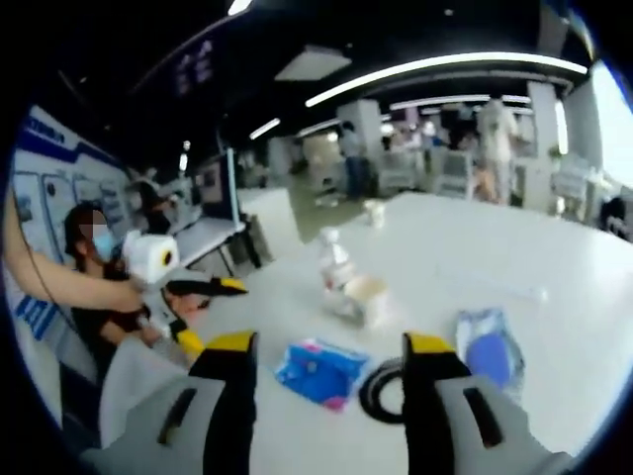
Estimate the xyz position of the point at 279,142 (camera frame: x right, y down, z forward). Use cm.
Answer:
(-117.9, -248.9, 481.5)

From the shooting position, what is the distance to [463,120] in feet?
7.210

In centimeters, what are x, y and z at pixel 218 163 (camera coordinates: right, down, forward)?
(-36.0, -25.9, 60.2)

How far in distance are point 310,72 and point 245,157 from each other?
273.2cm

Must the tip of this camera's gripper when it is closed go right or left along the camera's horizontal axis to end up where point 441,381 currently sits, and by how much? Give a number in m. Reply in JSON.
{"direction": "right", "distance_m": 0.029}

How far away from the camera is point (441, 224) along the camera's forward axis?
2.197 ft

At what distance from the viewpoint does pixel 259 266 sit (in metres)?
0.863

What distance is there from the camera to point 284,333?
0.389 meters

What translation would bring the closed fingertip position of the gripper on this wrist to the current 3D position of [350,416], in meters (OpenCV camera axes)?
(0.022, 0.184, 0.086)

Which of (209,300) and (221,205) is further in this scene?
(221,205)

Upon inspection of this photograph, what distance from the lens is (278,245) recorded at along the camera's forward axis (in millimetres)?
2156

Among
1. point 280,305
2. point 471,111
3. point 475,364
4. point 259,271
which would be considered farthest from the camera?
point 471,111

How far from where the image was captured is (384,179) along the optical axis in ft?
9.616

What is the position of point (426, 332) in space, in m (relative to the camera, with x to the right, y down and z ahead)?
(0.176, 0.158, 0.315)

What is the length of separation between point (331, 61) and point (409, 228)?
302.7 centimetres

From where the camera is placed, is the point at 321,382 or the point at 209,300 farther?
the point at 209,300

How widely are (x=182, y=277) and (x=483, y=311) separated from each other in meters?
0.515

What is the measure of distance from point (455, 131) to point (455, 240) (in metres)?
2.860

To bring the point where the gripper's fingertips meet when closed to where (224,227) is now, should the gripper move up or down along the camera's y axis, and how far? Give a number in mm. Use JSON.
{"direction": "up", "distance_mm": 103}

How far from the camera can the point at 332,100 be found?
4528 mm

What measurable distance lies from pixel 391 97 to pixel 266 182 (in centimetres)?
382.2

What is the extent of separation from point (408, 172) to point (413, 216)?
221.0cm

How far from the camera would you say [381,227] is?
75.5cm

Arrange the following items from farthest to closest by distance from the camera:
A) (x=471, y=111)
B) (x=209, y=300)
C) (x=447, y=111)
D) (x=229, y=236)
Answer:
(x=447, y=111) > (x=471, y=111) > (x=229, y=236) > (x=209, y=300)

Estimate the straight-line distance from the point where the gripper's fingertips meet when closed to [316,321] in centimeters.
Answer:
29.9

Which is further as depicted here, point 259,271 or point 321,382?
point 259,271

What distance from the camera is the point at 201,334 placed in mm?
409
